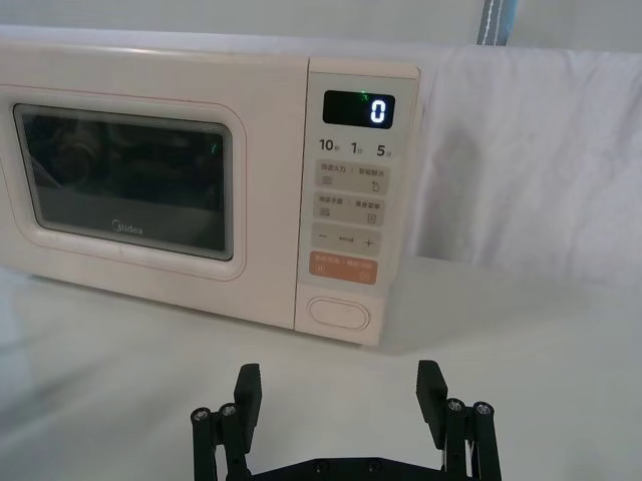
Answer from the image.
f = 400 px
Q: Where in the image can you see the wide oval button? It may not be in the frame, in which case answer 'can't see it'.
A: (339, 312)
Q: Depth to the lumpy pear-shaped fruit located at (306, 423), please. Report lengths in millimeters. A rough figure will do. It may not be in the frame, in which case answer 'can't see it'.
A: can't see it
Q: how far the spot at (303, 424) from the spot at (208, 217)
Report lengths in millimeters. A rough figure will do.
A: 196 millimeters
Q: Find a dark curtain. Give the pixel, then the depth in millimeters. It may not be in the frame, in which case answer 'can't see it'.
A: can't see it
